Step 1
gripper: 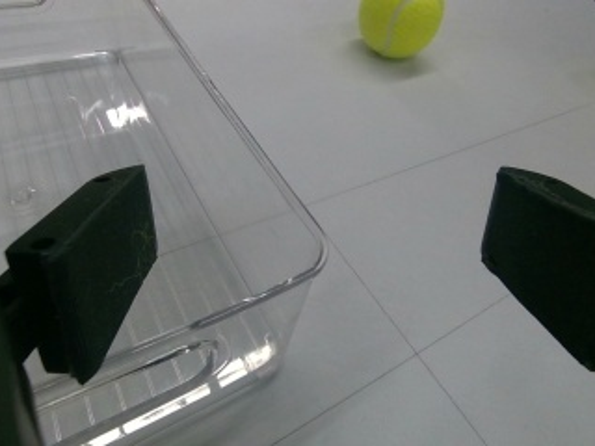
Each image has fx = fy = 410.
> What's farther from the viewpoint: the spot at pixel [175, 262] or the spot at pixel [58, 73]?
the spot at pixel [58, 73]
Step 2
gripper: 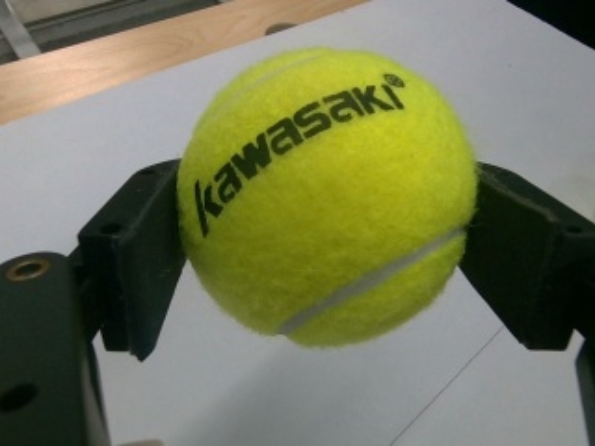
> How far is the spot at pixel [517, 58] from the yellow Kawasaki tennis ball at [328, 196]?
roughly 17.0 inches
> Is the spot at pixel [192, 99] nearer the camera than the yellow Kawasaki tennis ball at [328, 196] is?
no
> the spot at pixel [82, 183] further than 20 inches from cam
no
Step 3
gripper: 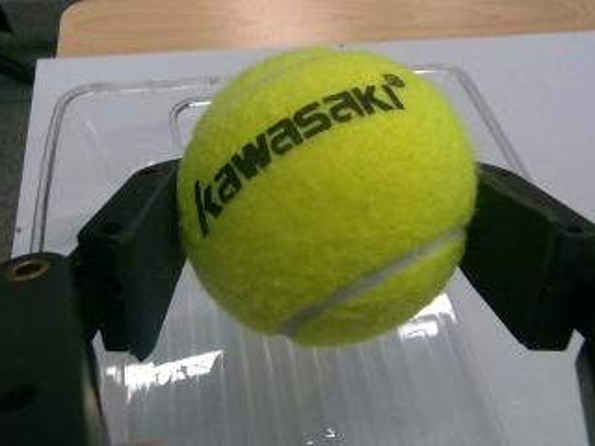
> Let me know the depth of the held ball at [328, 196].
roughly 2.3 inches
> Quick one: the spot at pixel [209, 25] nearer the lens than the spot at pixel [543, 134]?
no
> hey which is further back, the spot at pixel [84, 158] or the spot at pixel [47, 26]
the spot at pixel [47, 26]
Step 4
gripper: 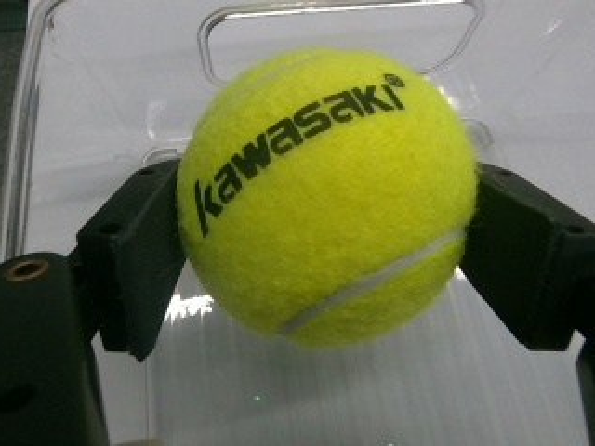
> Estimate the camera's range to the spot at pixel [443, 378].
roughly 5.4 inches
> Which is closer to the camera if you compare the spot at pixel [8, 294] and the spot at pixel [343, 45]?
the spot at pixel [8, 294]
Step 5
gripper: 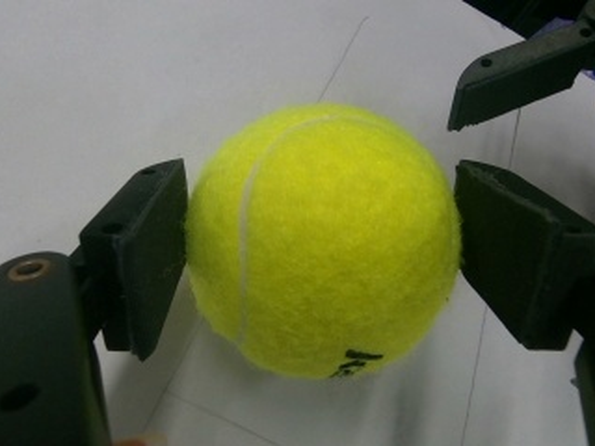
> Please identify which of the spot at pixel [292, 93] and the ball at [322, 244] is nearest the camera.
the ball at [322, 244]
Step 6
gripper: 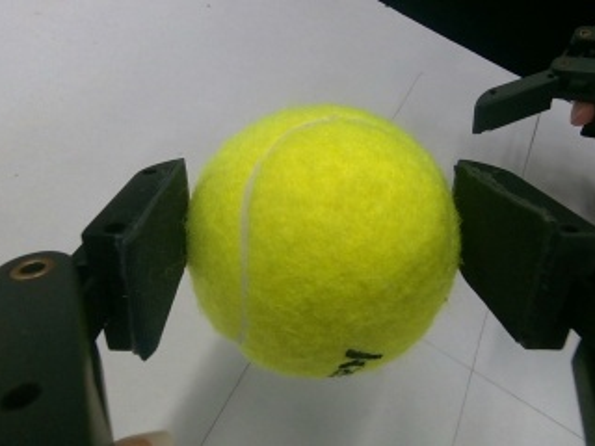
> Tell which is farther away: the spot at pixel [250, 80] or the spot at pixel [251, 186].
the spot at pixel [250, 80]
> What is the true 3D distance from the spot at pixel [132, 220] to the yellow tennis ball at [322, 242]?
roughly 1.5 inches
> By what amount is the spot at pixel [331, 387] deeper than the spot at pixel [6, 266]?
roughly 3.9 inches
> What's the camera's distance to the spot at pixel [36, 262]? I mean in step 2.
roughly 2.9 inches
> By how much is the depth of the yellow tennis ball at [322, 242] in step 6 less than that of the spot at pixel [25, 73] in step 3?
41.3 inches
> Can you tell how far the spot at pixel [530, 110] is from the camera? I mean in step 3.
roughly 10.9 inches
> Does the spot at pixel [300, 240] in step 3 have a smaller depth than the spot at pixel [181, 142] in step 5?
yes
